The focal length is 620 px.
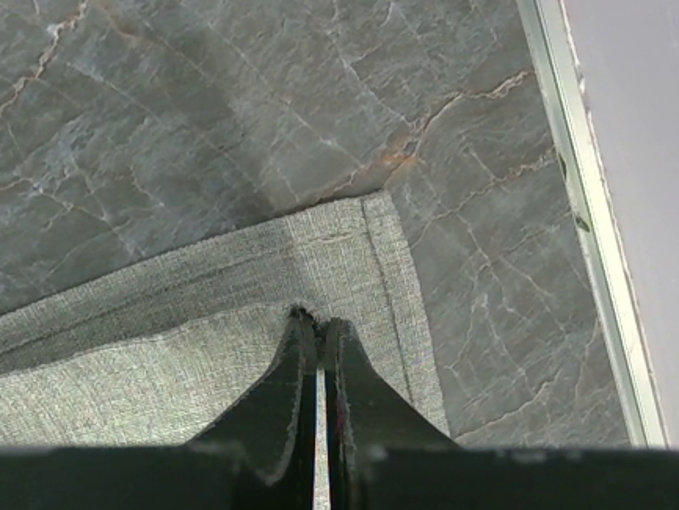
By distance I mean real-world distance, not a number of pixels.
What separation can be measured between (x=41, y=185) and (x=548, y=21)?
0.654ft

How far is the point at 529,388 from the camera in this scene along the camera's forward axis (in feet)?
0.718

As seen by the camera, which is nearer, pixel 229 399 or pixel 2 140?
pixel 2 140

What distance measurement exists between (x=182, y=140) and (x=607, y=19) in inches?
6.35

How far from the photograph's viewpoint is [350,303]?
0.188m

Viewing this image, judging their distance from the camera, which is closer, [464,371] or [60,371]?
[60,371]

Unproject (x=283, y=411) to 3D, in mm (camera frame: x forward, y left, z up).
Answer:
(89, 8, -23)

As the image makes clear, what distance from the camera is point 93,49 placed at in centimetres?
15.3

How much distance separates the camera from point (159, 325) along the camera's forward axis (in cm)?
17.0

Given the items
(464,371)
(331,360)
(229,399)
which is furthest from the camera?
(464,371)

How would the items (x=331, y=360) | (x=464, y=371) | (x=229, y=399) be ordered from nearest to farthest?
(x=331, y=360)
(x=229, y=399)
(x=464, y=371)

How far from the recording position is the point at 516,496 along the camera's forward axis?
0.107ft

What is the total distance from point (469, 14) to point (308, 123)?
60mm

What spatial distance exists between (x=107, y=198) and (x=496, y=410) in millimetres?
146

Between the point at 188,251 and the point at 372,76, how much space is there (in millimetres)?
73

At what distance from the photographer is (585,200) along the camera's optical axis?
0.898 feet

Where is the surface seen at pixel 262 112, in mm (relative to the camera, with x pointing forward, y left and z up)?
(169, 21, 40)

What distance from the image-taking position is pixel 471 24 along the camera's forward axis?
7.26 inches

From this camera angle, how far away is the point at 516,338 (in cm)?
21.3

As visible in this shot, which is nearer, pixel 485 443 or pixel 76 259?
pixel 76 259

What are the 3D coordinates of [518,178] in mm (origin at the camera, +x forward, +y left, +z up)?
(200, -58, 25)

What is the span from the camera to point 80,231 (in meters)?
0.160

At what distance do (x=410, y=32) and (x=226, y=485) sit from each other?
16.6 centimetres
